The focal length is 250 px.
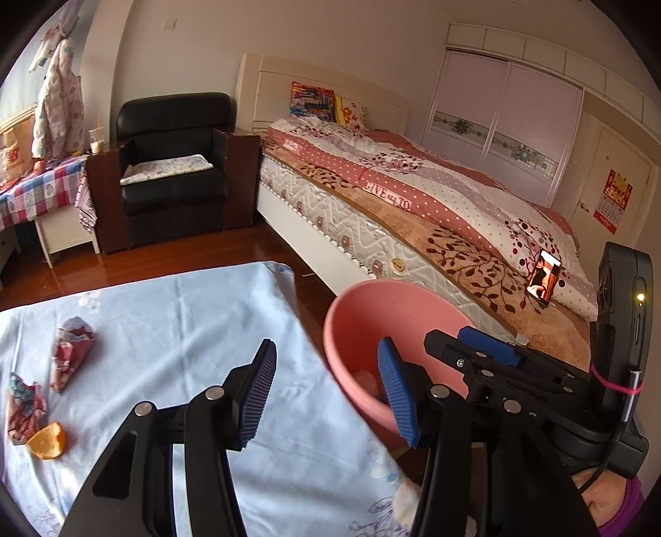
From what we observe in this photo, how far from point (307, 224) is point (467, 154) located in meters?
2.42

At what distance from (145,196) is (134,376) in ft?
3.57

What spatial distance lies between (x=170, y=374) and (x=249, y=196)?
4.123 feet

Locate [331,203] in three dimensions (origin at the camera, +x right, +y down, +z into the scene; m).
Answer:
(0.008, -0.269, 0.863)

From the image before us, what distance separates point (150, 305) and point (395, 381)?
31.4cm

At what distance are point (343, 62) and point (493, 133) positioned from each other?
1717mm

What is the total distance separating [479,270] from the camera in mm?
523

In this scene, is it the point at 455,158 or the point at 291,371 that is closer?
the point at 291,371

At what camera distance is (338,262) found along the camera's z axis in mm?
913

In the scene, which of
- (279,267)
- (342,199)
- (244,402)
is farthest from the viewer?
(342,199)

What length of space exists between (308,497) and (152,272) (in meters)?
1.17

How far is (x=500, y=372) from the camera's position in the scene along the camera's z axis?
4.16 inches

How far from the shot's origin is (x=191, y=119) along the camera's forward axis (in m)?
1.22

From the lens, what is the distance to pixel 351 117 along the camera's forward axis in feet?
5.82

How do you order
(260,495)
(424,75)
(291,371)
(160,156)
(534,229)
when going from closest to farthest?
(260,495) < (291,371) < (534,229) < (160,156) < (424,75)

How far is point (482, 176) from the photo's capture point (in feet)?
4.49

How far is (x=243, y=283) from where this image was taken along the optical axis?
1.118 ft

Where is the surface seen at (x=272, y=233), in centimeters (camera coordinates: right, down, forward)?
(-33.2, -27.7, 143.7)

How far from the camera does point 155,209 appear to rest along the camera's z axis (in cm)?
98.8

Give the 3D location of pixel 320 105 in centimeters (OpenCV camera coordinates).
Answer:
(-6.4, -132.2, 159.8)

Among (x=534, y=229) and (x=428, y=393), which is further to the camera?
(x=534, y=229)

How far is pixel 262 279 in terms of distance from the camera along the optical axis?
345 mm

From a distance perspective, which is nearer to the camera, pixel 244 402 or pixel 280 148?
pixel 244 402
